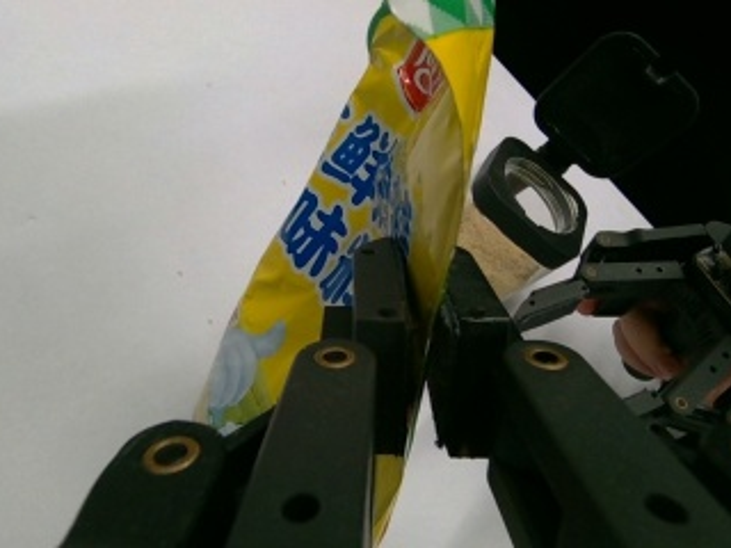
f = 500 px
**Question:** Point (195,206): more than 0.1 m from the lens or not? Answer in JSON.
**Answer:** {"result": true}

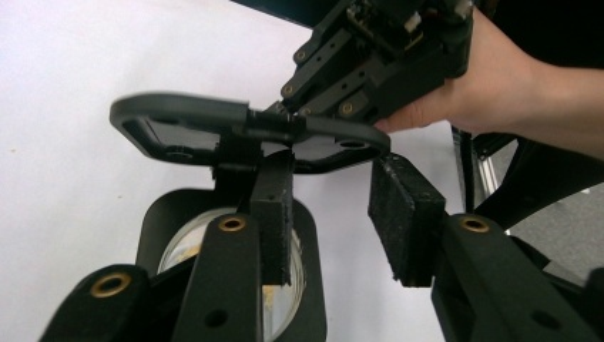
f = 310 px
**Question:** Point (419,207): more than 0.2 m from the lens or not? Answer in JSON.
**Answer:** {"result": false}

